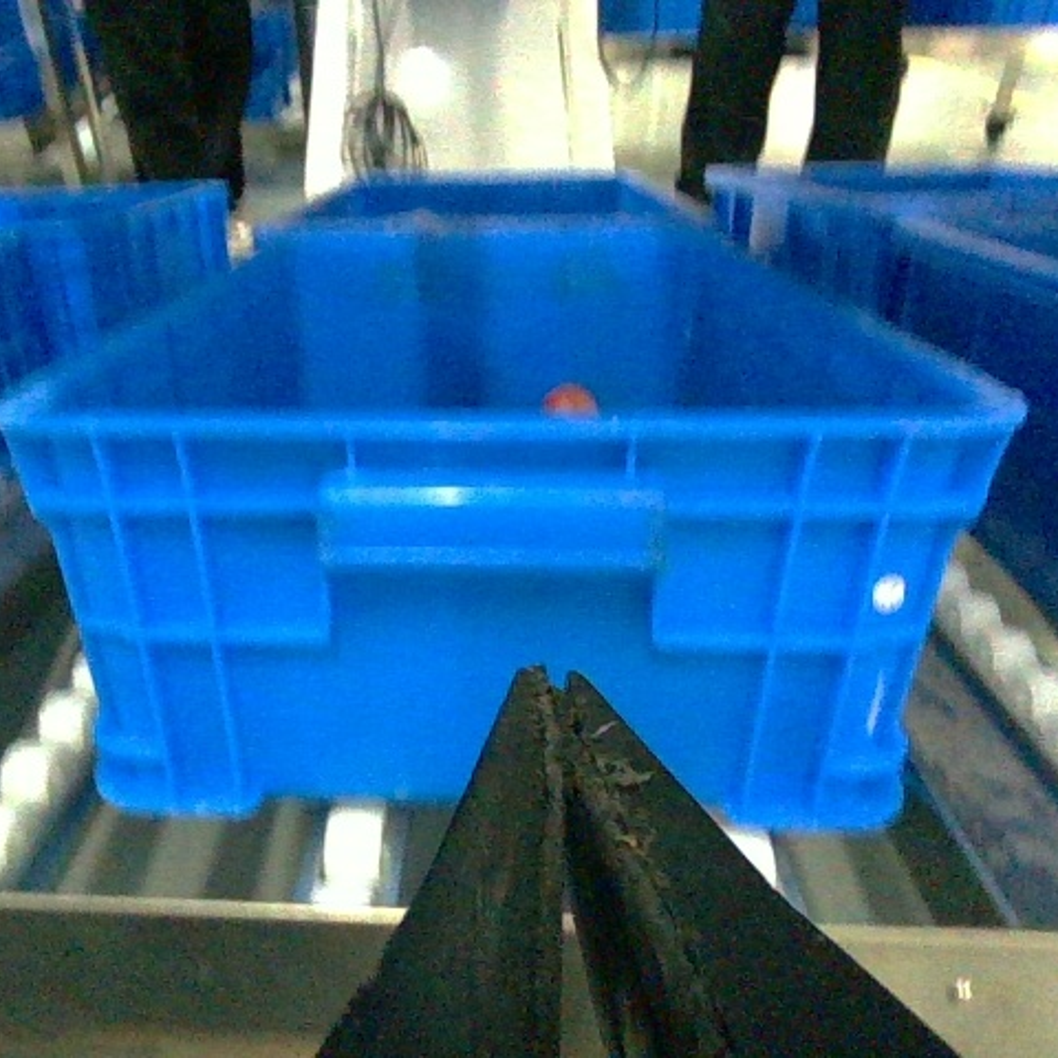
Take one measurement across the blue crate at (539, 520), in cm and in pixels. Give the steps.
Real span ≈ 28.9 cm
Endpoints: (36, 510), (957, 530)
Span in pixels = √((957 - 36)² + (530 - 510)²) = 921 px
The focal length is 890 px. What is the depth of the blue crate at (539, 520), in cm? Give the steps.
Distance = focal length × real span / span in pixels = 890 × 28.9 / 921 = 27.9 cm
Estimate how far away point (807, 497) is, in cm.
26.1
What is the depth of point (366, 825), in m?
0.334
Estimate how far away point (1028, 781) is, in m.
0.362
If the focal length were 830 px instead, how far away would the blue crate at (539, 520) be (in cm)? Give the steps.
Distance = focal length × real span / span in pixels = 830 × 28.9 / 921 = 26.0 cm
